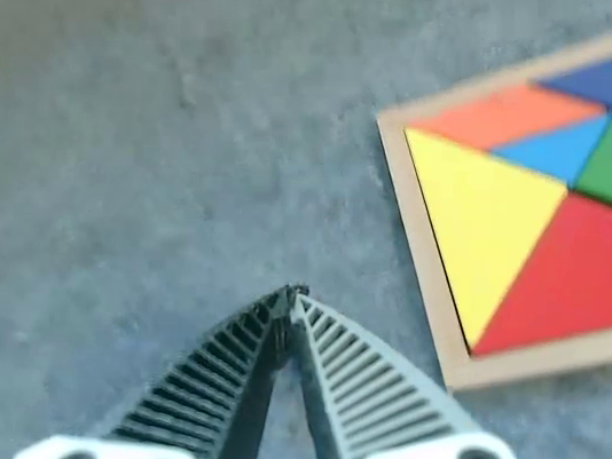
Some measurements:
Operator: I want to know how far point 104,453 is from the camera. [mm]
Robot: 74 mm
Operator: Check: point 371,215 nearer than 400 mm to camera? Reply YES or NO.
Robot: YES
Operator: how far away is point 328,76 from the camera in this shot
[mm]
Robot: 260 mm
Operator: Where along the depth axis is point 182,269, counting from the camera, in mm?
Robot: 247 mm
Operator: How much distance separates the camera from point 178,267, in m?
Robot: 0.249 m
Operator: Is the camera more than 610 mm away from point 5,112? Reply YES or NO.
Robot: NO
